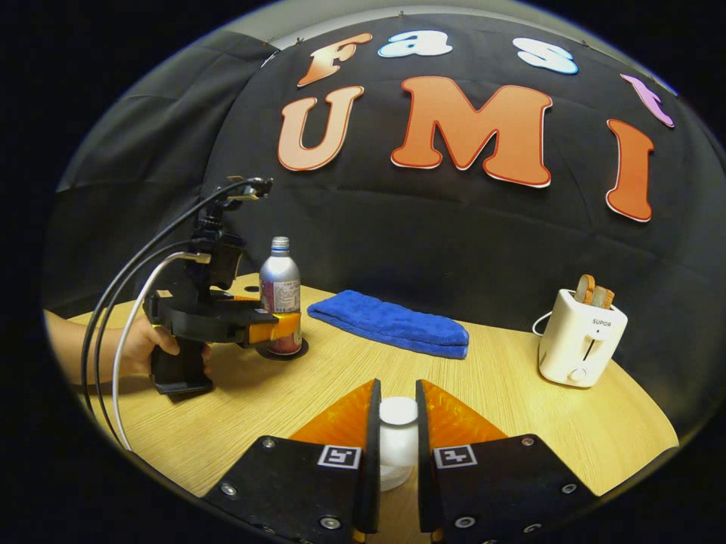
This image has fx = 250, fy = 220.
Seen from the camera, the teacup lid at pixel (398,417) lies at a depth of ten centimetres.
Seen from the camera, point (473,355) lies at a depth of forty-one centimetres.
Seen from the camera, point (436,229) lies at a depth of fifty-one centimetres.
